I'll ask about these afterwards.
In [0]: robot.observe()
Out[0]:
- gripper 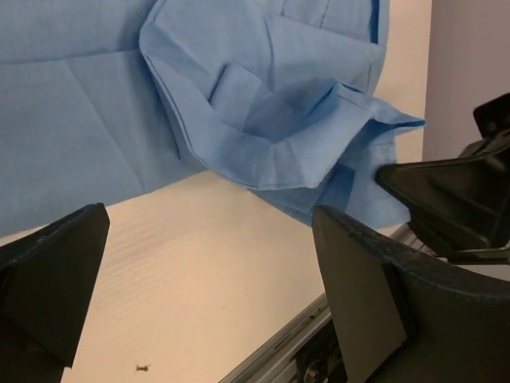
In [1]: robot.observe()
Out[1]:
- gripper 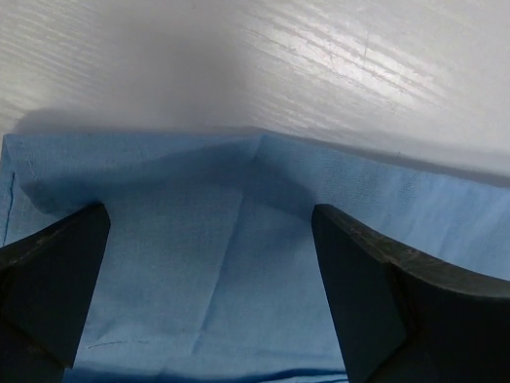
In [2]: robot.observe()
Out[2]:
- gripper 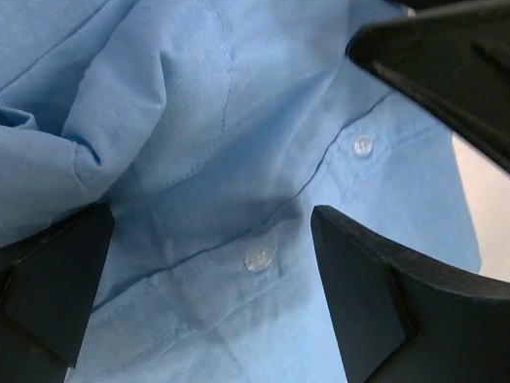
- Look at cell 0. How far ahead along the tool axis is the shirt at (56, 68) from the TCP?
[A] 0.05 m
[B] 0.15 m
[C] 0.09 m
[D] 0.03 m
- C
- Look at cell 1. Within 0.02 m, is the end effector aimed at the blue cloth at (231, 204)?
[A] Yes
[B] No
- A
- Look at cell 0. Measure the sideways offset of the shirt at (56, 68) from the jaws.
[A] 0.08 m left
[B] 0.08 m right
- A
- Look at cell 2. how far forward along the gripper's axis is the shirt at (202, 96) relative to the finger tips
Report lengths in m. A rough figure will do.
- 0.02 m.
